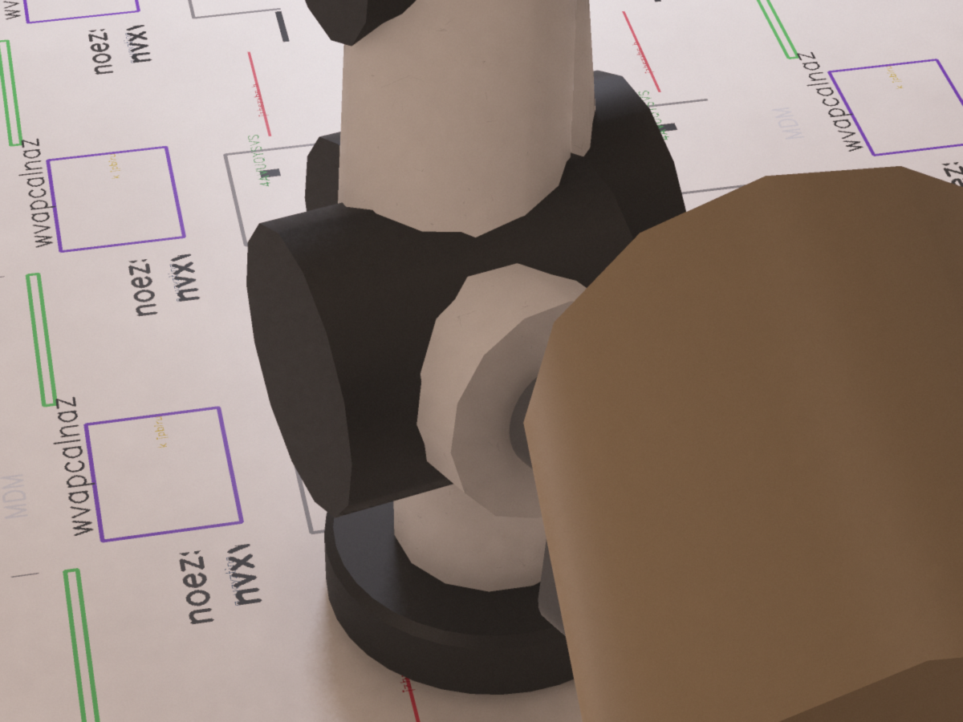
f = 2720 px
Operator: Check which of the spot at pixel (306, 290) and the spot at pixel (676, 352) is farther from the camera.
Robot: The spot at pixel (306, 290), by depth.
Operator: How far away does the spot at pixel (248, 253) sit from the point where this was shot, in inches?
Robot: 39 inches from the camera.
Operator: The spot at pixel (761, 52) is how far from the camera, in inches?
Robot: The depth is 59 inches.
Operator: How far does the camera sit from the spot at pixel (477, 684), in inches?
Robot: Estimated at 44 inches.
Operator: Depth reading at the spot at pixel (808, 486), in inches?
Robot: Close to 17 inches.
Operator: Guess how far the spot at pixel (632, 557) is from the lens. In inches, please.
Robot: Around 17 inches.
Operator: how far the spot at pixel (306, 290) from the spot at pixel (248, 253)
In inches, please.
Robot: Approximately 3 inches.
